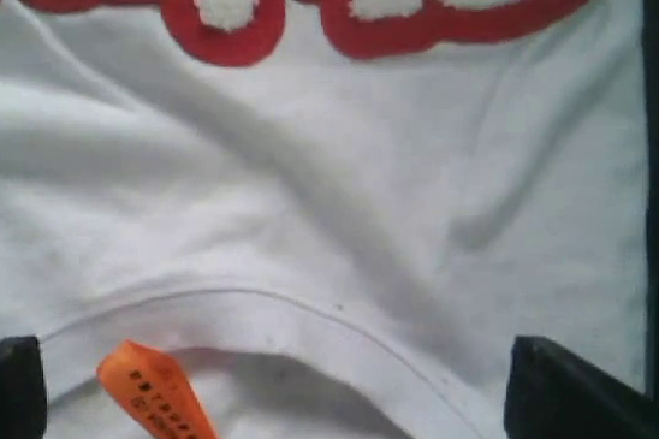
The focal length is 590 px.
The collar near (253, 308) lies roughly 6.4 cm from the fingertips.
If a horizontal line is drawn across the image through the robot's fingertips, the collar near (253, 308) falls above it.
